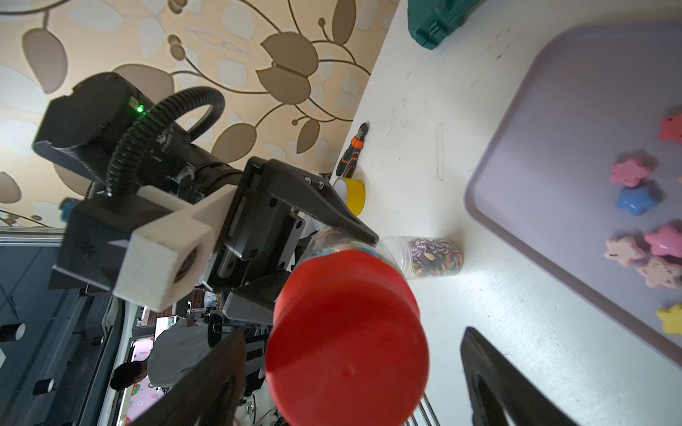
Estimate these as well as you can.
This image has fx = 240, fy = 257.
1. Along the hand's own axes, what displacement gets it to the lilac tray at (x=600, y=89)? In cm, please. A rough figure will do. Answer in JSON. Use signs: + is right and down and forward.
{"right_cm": 24, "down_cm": -8, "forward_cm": 19}
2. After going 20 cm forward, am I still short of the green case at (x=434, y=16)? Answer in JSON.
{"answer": true}
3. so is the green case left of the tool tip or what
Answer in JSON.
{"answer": false}
